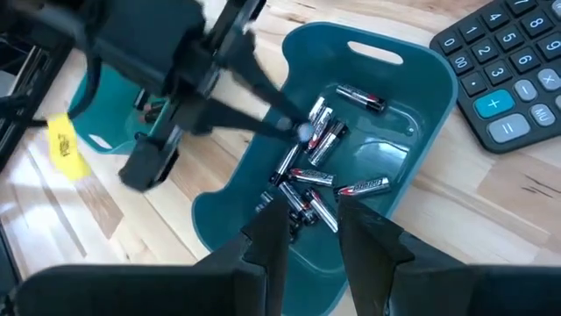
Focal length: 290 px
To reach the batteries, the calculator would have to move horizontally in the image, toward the left.
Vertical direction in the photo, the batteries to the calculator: up.
